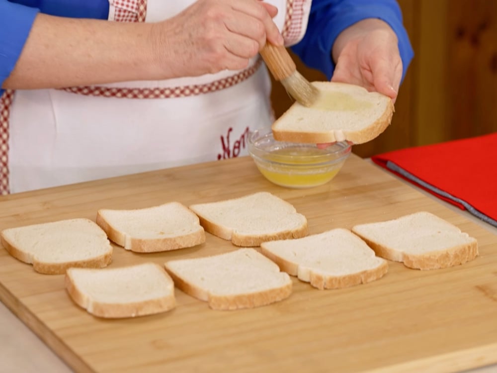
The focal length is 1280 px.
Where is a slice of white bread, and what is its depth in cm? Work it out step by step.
Position in the image: (327, 259)
Opposite edges: (261, 251), (387, 266)
Span in the image = √((387 − 261)² + (266 − 251)²) = 127 px
Physical span ≈ 12.2 cm
Distance from the camera = focal length × physical span / span in the image = 1280 × 12.2 / 127 = 123.0 cm
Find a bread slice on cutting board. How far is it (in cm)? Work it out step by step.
Position in the image: (419, 241)
Opposite edges: (353, 231), (477, 249)
Span in the image = √((477 − 353)² + (249 − 231)²) = 125 px
Physical span ≈ 12.4 cm
Distance from the camera = focal length × physical span / span in the image = 1280 × 12.4 / 125 = 127.0 cm
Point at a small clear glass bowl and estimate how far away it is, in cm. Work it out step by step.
Position in the image: (295, 160)
Opposite edges: (249, 153), (341, 167)
Span in the image = √((341 − 249)² + (167 − 153)²) = 93 px
Physical span ≈ 10.4 cm
Distance from the camera = focal length × physical span / span in the image = 1280 × 10.4 / 93 = 143.1 cm
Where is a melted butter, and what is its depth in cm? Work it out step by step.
Position in the image: (300, 169)
Opposite edges: (257, 165), (338, 170)
Span in the image = √((338 − 257)² + (170 − 165)²) = 81 px
Physical span ≈ 9.0 cm
Distance from the camera = focal length × physical span / span in the image = 1280 × 9.0 / 81 = 142.2 cm
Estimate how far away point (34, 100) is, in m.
1.50
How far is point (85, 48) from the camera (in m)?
1.34
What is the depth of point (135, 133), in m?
1.52
